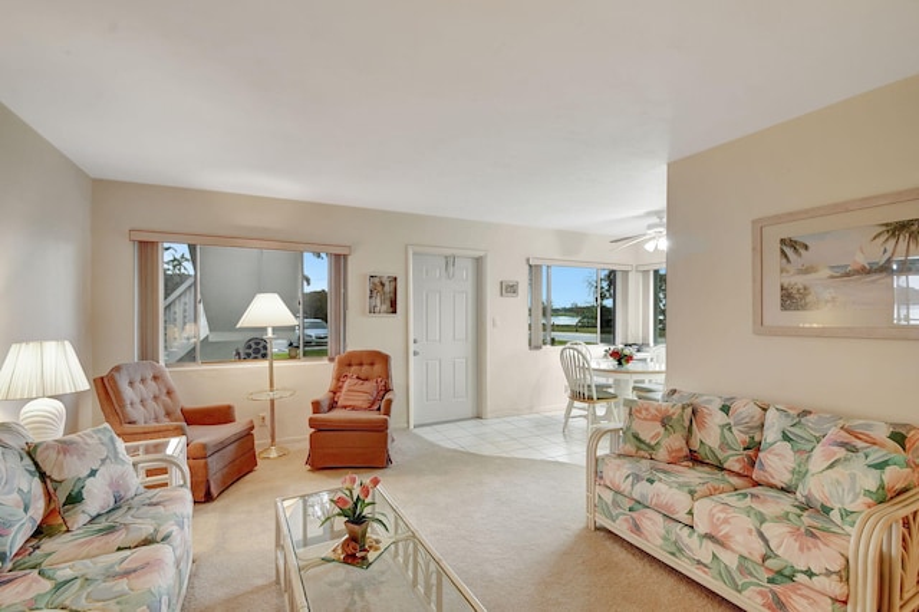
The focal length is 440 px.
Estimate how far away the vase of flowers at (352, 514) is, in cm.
183.0
